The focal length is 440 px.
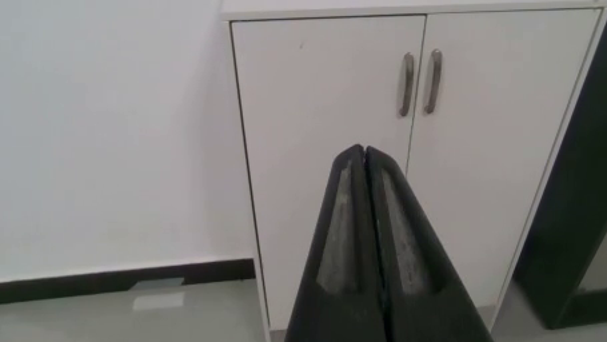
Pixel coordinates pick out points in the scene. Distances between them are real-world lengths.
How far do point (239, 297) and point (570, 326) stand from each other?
2.621 feet

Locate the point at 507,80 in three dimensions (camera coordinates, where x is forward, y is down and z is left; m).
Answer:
(0.597, -0.127, -0.288)

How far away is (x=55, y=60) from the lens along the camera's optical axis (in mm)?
770

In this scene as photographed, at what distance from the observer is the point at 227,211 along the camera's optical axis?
1007 millimetres

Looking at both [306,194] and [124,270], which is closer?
[306,194]

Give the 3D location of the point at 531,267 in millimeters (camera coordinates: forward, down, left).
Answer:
(1020, 236, -557)

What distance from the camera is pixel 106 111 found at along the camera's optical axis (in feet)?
2.73

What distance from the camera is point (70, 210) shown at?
3.143 ft

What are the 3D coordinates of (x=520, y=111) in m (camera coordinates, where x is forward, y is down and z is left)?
(0.631, -0.089, -0.325)

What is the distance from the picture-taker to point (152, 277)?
108.6 cm

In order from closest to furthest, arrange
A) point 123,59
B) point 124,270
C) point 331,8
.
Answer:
point 331,8, point 123,59, point 124,270

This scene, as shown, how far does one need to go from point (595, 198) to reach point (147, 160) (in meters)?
0.89

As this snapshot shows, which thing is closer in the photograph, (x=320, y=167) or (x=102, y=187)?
(x=320, y=167)

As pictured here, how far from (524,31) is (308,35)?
0.29 metres

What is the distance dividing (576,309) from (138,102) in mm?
1071

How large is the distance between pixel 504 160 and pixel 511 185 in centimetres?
5.9

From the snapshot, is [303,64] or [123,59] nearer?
[303,64]

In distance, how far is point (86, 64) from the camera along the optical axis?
781 mm

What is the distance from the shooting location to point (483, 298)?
889mm

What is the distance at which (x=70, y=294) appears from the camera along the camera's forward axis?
1090 millimetres

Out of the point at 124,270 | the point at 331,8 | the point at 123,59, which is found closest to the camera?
the point at 331,8

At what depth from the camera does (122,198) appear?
0.95 meters

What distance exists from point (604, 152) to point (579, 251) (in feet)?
0.72
